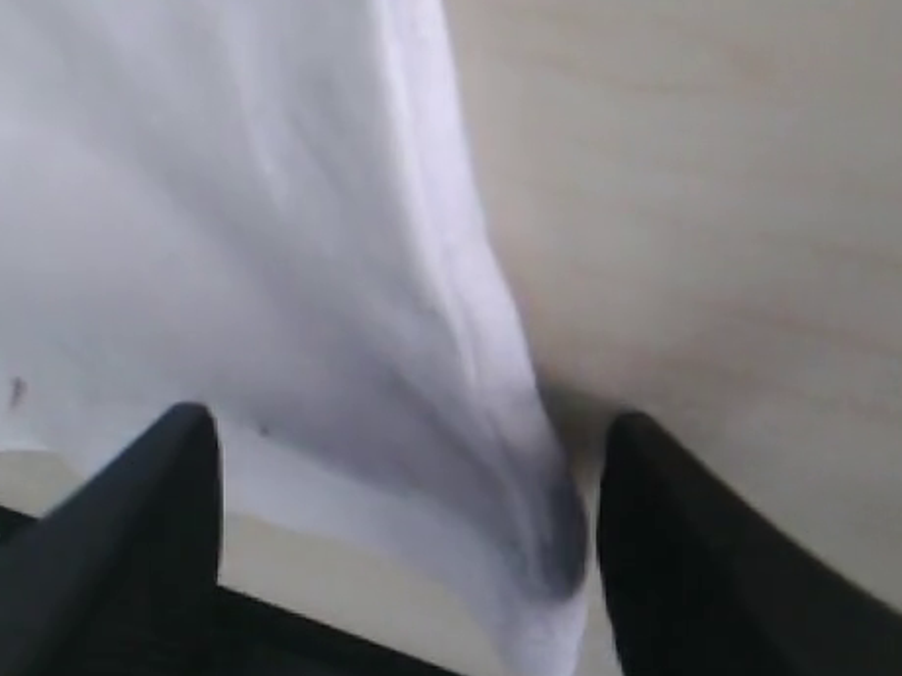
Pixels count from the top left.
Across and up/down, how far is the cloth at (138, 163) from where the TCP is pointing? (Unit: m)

Left by 0.039 m, up by 0.032 m.

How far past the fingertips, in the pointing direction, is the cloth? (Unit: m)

0.027 m.

